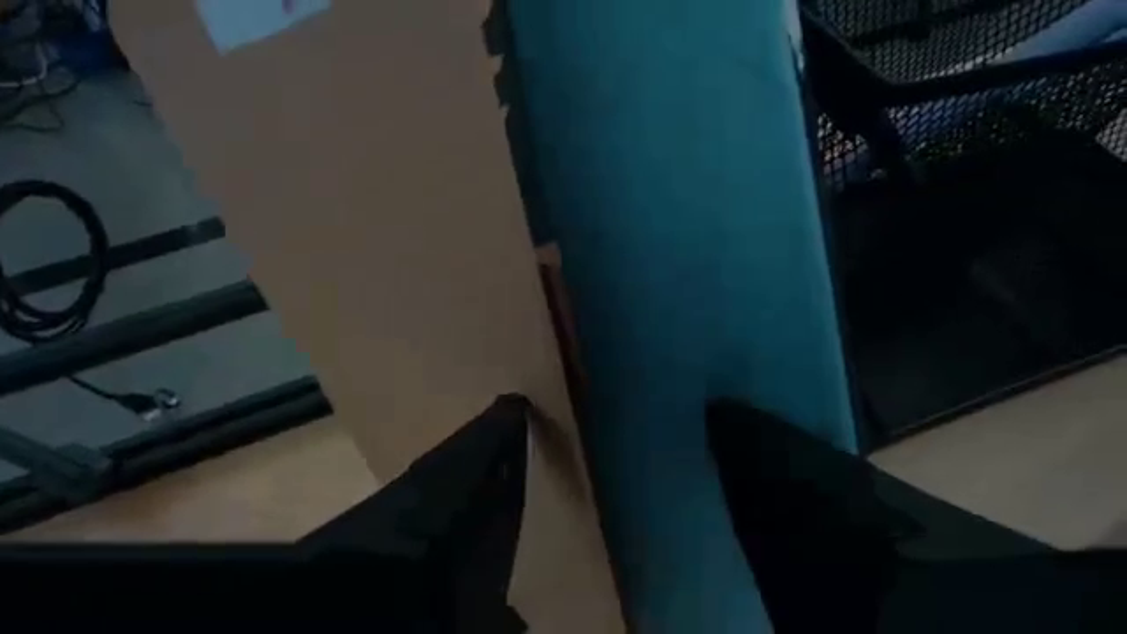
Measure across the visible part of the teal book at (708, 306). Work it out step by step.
True span ≈ 4.6 cm
Opposite edges: (577, 326), (831, 289)
Span in pixels = √((831 - 577)² + (326 - 289)²) = 257 px
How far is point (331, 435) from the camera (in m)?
0.331
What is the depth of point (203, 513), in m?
0.304
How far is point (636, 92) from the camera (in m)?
0.084
